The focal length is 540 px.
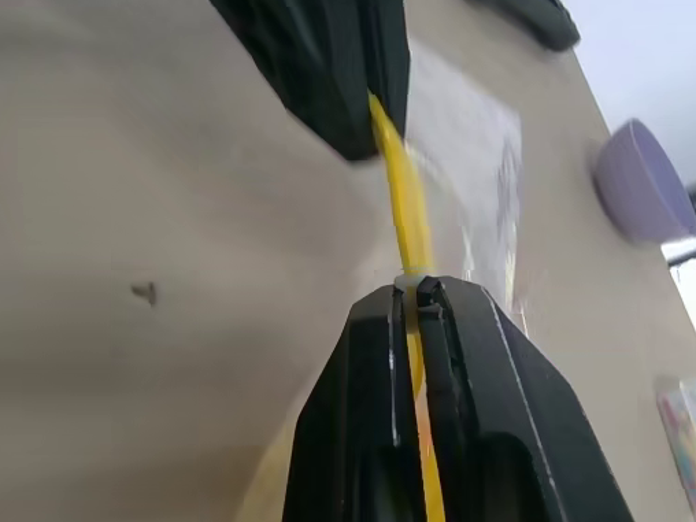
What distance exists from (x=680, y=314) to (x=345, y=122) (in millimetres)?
578

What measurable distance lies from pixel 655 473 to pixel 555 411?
37.7cm

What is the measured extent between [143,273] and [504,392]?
0.407 feet

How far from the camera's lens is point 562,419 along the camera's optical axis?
6.3cm

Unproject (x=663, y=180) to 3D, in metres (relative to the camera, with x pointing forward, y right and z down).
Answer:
(0.538, 0.324, -0.083)

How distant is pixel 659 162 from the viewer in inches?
21.08

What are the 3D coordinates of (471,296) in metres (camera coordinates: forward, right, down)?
(0.083, 0.019, 0.005)

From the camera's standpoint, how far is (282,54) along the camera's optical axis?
4.41 inches

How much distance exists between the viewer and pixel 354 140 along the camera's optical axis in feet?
0.38

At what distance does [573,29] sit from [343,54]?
1.772ft

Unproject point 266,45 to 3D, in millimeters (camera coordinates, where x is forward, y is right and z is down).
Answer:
(116, -17, -46)

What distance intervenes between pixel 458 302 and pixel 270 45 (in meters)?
0.07

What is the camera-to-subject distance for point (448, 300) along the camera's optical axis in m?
0.08

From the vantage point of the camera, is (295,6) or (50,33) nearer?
(295,6)

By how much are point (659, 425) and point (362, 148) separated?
0.40 metres

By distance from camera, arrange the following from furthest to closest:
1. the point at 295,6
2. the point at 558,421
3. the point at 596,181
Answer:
1. the point at 596,181
2. the point at 295,6
3. the point at 558,421

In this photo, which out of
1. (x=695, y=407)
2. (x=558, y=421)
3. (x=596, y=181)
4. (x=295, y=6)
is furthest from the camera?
(x=596, y=181)

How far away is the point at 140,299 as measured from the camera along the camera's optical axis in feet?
0.51

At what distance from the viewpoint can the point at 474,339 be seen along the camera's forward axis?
7.2cm

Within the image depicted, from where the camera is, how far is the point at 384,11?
10.9 centimetres

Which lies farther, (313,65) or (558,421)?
(313,65)

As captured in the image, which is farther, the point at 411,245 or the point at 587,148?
the point at 587,148

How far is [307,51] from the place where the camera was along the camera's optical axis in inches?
4.19
